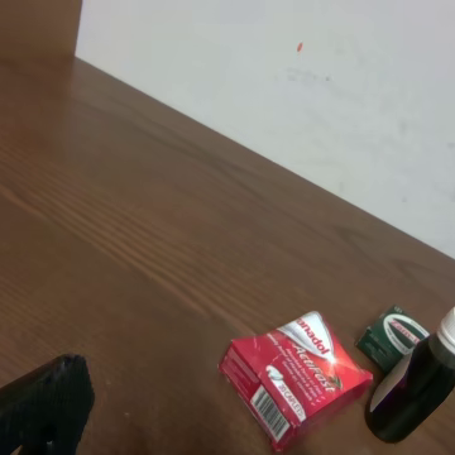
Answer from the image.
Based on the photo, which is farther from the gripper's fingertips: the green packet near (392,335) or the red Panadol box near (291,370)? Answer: The green packet
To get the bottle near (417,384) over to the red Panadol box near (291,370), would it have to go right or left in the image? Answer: Left
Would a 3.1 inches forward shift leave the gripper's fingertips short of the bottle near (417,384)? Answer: Yep
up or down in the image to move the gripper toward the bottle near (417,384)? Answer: Down
